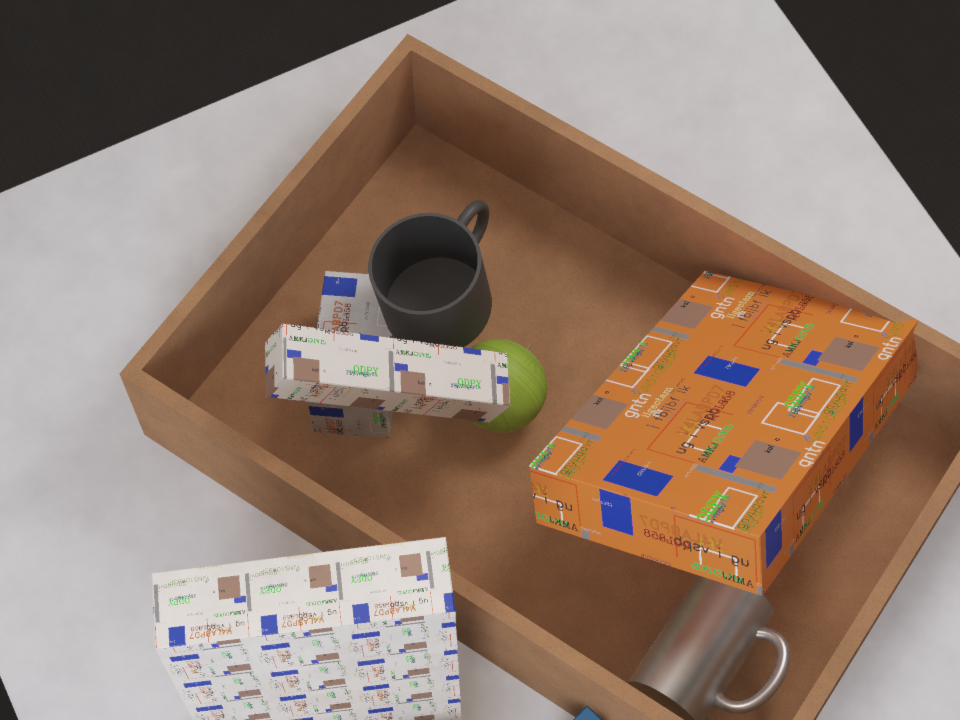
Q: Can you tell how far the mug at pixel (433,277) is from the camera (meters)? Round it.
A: roughly 1.6 m
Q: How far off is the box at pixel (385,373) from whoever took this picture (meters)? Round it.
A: roughly 1.5 m
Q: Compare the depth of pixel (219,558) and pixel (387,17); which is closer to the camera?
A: pixel (219,558)
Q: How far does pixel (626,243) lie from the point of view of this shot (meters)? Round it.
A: roughly 1.7 m
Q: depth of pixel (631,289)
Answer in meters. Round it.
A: roughly 1.7 m
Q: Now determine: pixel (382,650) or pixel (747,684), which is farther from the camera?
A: pixel (747,684)
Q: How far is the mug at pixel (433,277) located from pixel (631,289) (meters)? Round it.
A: roughly 0.2 m
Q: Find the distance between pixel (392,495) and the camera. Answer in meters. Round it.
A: roughly 1.6 m
